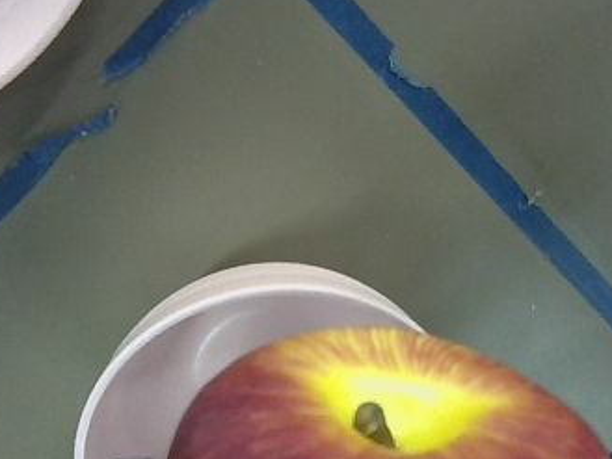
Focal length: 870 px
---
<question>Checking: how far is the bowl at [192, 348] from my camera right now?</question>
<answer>30.1 centimetres</answer>
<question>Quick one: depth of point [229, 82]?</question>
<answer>26.8 centimetres</answer>
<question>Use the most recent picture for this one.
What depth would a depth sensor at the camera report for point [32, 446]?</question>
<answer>31.0 centimetres</answer>
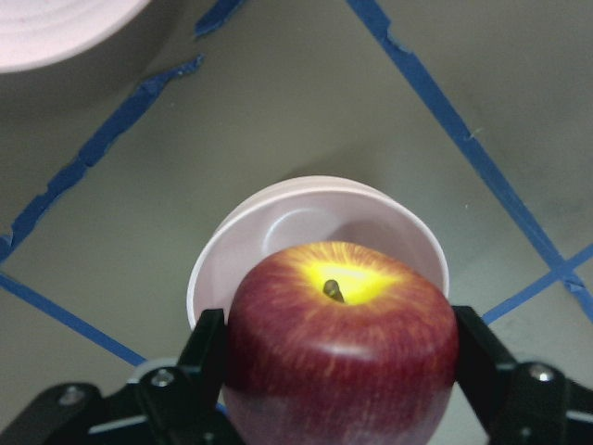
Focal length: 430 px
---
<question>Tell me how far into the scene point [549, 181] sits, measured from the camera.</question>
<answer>23.7 centimetres</answer>
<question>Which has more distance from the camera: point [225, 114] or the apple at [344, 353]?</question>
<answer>point [225, 114]</answer>
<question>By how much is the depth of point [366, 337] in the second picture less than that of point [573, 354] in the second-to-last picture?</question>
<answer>20.2 centimetres</answer>
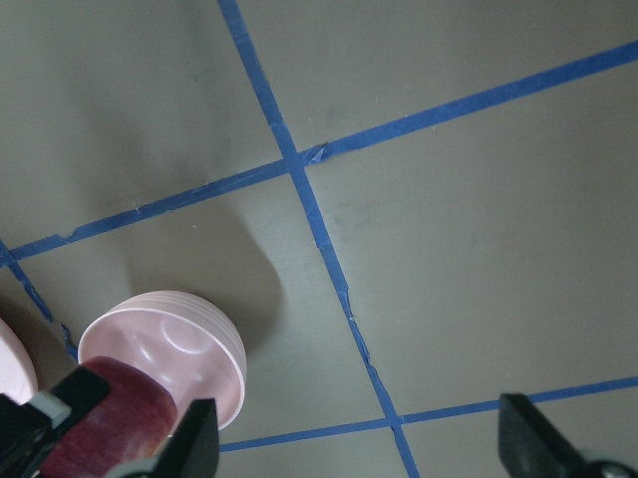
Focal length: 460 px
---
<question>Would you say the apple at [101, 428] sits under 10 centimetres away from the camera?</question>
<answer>no</answer>
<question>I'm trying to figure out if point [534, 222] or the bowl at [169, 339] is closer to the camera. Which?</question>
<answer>point [534, 222]</answer>
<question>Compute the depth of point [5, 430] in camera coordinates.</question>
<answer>20.4 centimetres</answer>
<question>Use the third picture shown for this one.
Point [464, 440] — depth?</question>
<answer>40.5 centimetres</answer>
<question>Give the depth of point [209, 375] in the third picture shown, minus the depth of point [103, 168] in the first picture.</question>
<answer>9.9 centimetres</answer>
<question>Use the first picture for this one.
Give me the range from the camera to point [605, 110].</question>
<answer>28.3 centimetres</answer>
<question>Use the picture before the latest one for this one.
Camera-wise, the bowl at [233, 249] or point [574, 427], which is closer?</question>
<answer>point [574, 427]</answer>
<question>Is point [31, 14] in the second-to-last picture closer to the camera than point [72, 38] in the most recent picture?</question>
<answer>yes</answer>
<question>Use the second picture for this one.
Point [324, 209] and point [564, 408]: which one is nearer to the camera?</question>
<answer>point [564, 408]</answer>
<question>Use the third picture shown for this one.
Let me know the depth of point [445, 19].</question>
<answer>27.6 centimetres</answer>
